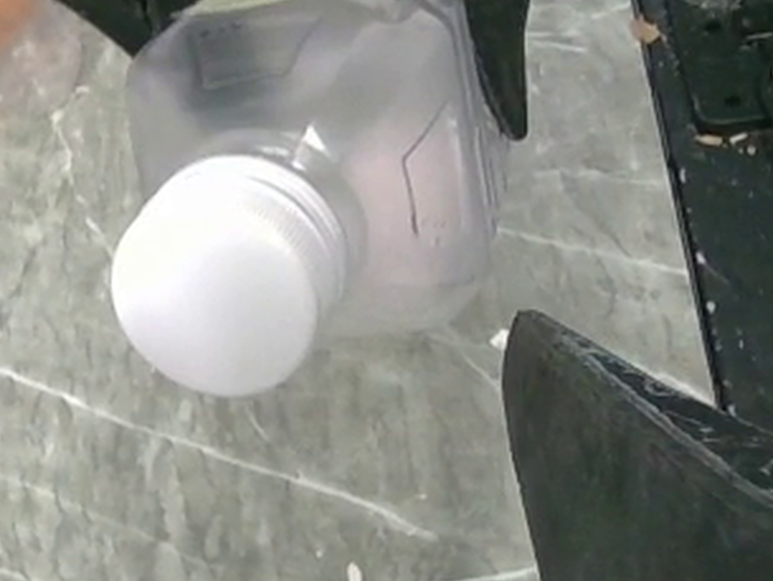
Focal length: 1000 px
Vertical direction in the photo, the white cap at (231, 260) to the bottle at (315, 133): up.
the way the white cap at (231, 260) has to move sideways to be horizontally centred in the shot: right.
